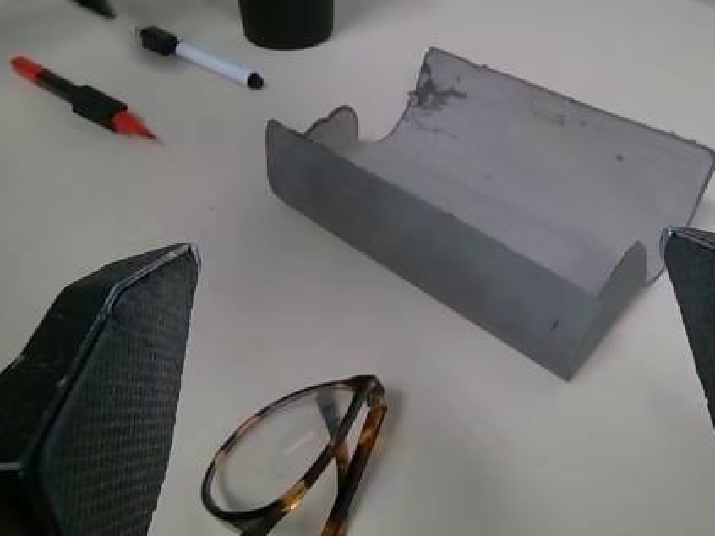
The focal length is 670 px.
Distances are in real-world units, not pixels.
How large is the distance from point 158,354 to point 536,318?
0.159m

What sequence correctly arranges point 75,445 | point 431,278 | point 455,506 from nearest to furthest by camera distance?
point 75,445 → point 455,506 → point 431,278

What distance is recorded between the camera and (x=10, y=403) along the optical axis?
0.202ft

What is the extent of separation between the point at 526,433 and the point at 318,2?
0.965 ft

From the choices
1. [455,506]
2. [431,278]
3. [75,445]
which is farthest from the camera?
[431,278]

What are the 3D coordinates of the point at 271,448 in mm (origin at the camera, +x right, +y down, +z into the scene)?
(-25, 54, 204)

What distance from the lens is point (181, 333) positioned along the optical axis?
0.310 feet

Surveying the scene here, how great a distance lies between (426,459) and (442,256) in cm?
7.2

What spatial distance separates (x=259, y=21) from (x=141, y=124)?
4.41 inches

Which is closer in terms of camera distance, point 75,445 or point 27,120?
point 75,445

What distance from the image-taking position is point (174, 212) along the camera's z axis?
29.2cm

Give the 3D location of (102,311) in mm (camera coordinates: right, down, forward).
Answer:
(-27, 5, 71)

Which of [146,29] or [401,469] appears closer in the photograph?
[401,469]

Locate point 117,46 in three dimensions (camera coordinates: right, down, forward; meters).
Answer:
(-0.151, -0.140, 0.415)

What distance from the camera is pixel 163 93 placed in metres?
0.370

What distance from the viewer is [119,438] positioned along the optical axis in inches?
2.83

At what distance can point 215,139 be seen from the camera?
1.096 ft

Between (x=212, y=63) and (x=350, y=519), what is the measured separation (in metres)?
0.285

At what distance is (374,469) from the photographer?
19.9 cm

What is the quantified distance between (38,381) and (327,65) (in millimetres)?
355

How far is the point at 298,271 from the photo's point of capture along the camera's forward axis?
0.263 metres

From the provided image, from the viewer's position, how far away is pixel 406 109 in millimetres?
338

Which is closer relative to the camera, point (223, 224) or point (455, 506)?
point (455, 506)
